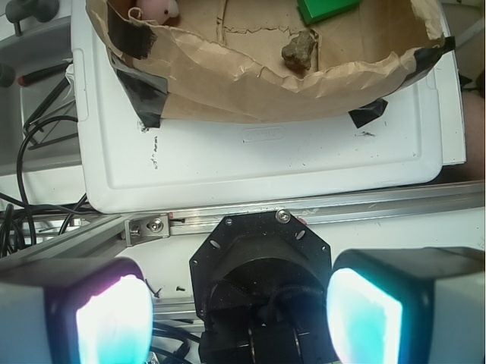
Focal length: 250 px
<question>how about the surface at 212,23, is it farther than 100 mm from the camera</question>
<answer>Yes.</answer>
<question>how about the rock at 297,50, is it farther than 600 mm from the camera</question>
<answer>No.</answer>
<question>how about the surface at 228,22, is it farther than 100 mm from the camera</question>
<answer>Yes.</answer>
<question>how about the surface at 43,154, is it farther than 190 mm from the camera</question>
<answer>Yes.</answer>
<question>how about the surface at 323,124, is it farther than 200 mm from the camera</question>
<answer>Yes.</answer>
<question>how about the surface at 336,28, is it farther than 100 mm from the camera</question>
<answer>Yes.</answer>
